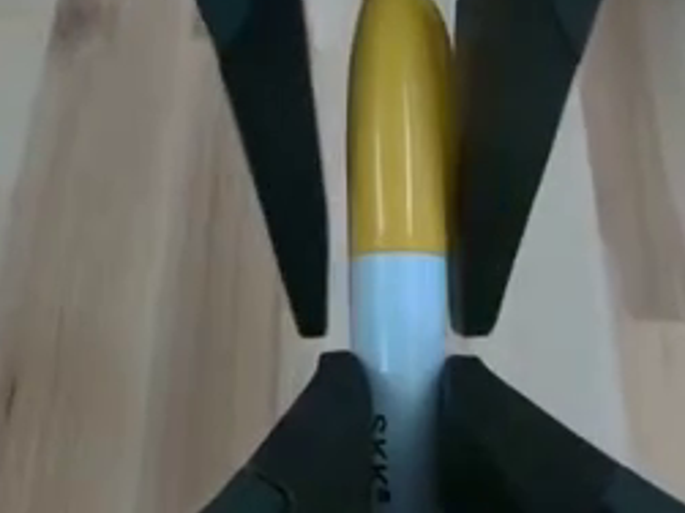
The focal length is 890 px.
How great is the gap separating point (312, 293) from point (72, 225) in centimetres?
15.2

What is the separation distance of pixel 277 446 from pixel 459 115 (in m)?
0.05

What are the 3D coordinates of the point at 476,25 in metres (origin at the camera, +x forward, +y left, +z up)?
(0.112, -0.017, 0.029)

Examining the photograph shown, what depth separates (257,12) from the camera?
10.5 cm

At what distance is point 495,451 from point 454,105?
0.168ft

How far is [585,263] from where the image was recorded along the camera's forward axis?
0.890 ft

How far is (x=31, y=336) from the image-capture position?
0.23m

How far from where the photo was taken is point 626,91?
30.6 centimetres

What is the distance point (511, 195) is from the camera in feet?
0.36

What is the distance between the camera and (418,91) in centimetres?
11.1

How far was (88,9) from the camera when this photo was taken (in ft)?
0.92

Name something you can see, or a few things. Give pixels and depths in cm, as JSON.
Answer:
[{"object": "yellow-capped marker", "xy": [394, 173], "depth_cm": 10.8}]

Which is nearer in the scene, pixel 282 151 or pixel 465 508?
pixel 465 508

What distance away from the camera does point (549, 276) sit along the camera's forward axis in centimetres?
26.7

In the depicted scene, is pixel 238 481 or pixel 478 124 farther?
pixel 478 124

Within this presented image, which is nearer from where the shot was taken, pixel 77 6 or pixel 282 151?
pixel 282 151

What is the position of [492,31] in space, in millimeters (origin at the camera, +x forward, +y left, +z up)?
(107, -18, 27)

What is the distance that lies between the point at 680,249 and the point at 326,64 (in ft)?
0.41
